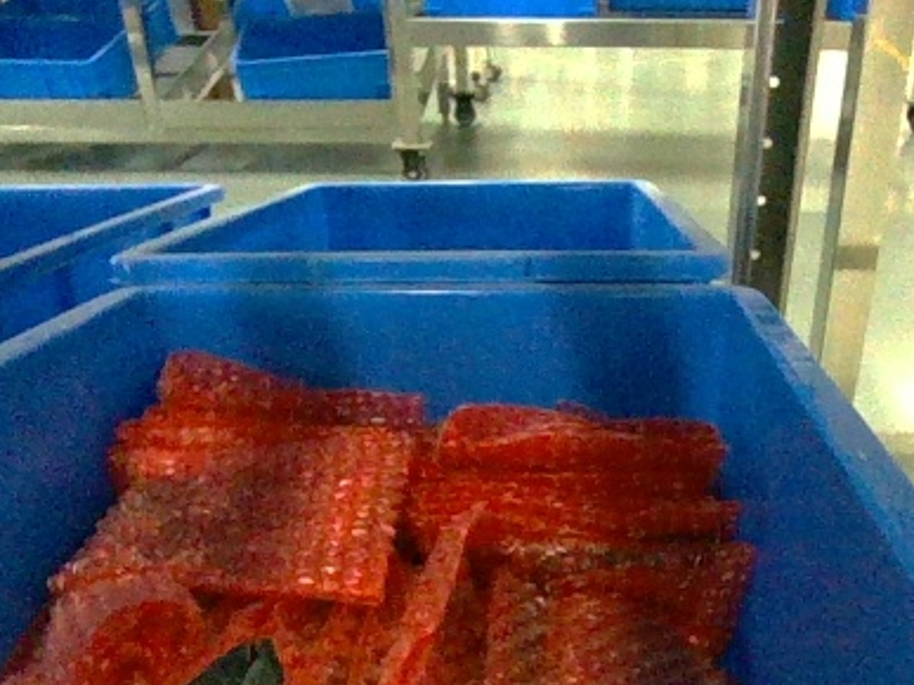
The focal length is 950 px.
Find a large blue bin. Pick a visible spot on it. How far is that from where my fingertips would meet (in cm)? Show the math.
Where the fingertips would meet: at (650, 671), depth ≈ 10.1 cm
Large blue bin: at (331, 232), depth ≈ 93.9 cm
Ahead = object depth - fingertip depth = 93.9 - 10.1 = 83.8 cm
Right of the fingertips ≈ -24.1 cm
Down from the fingertips ≈ -24.6 cm
Total distance = √(ahead² + right² + down²) = √(83.8² + (-24.1)² + (-24.6)²) = 90.6 cm
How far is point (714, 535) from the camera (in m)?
0.43
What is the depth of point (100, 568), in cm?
38.1
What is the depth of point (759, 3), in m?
0.71
